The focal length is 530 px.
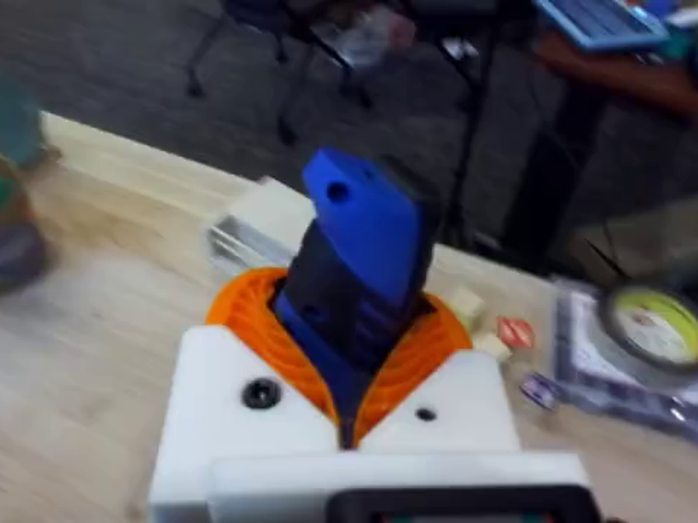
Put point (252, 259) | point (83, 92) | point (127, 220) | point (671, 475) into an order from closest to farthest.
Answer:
point (671, 475), point (252, 259), point (127, 220), point (83, 92)

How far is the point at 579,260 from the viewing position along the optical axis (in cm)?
184.3

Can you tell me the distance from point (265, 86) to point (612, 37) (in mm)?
1694

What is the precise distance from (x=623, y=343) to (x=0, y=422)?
559mm

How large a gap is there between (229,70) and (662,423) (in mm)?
2572

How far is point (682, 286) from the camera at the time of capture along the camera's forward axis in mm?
1819

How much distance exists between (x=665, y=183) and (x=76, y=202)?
7.536 feet

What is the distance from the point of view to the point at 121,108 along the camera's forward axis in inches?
92.83

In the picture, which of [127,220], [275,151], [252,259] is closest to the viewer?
[252,259]

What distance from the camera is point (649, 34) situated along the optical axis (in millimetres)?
1234

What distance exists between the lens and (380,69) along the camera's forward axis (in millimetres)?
2716

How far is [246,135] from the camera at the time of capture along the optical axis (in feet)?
7.443

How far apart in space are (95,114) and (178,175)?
75.87 inches

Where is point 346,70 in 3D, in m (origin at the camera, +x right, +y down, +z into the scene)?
(-0.011, -0.883, 2.441)

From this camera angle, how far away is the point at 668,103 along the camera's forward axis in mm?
1152

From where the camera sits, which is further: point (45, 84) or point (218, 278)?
point (45, 84)

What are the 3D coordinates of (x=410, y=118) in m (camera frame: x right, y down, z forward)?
(0.281, -0.656, 2.429)

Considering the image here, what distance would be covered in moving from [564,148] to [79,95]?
2.127m

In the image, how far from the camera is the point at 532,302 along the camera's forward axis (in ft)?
1.949

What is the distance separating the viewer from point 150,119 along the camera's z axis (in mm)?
2307

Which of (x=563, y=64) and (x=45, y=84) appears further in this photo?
(x=45, y=84)

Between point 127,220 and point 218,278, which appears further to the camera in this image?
point 127,220

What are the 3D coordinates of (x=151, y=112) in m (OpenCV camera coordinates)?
(-0.878, -0.665, 2.342)
